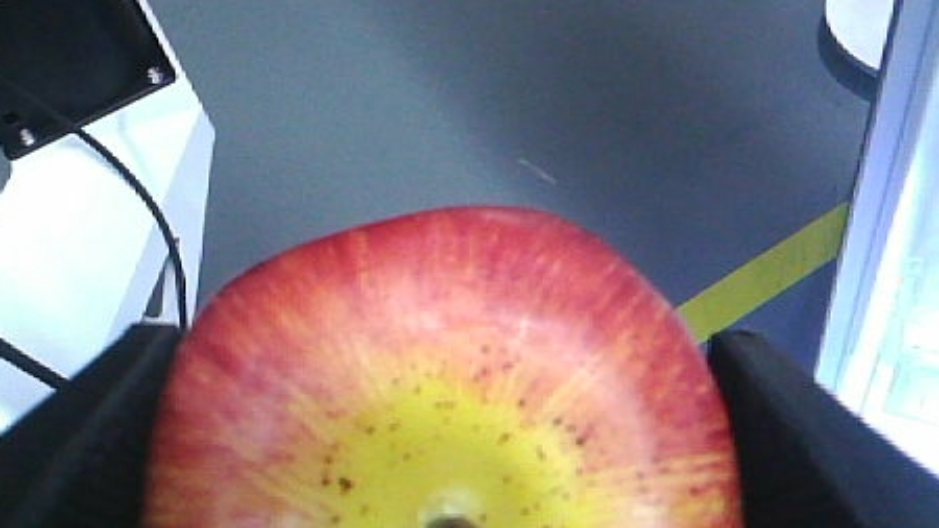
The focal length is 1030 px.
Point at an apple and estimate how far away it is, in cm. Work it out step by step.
Location: (445, 458)
Edge pixels: (153, 442), (731, 442)
Apparent span = 731 - 153 = 578 px
Real span ≈ 5.5 cm
Distance = focal length * real span / apparent span = 1030 * 5.5 / 578 = 9.8 cm
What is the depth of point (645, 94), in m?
1.50
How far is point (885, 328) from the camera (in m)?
0.71
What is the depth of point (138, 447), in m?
0.10
